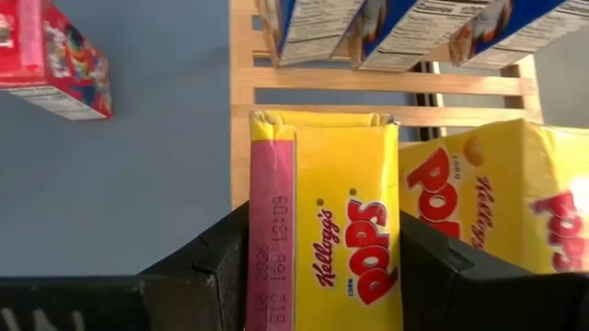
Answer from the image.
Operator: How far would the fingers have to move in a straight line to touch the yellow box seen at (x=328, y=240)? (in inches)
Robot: ~1.2 inches.
